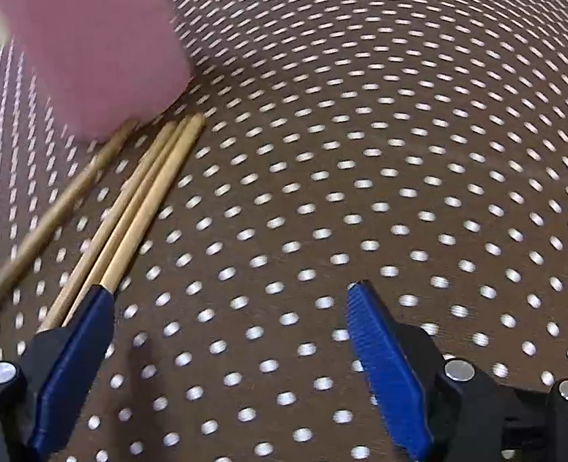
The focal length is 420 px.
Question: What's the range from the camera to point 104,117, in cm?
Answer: 18.1 cm

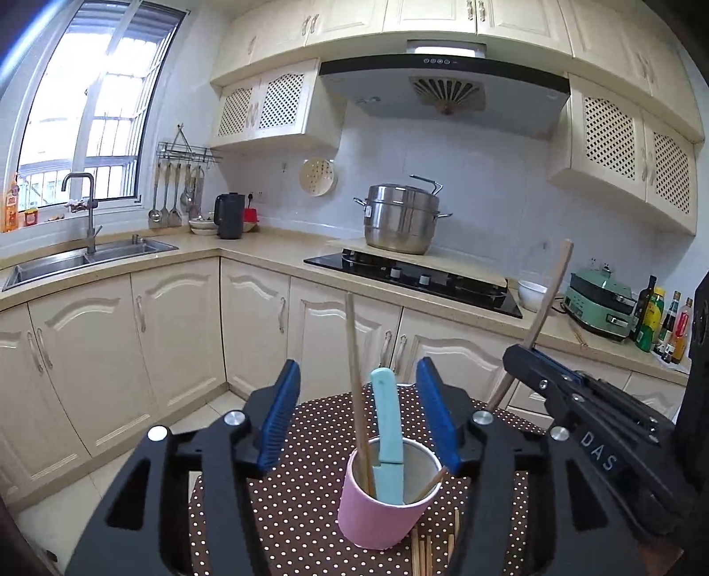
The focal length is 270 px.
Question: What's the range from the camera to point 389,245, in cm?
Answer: 99.3 cm

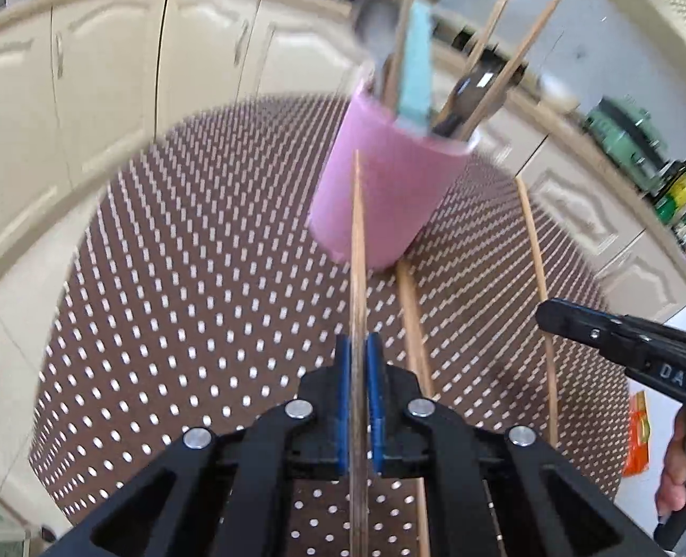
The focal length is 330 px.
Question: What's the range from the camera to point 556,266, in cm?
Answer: 34.0 cm

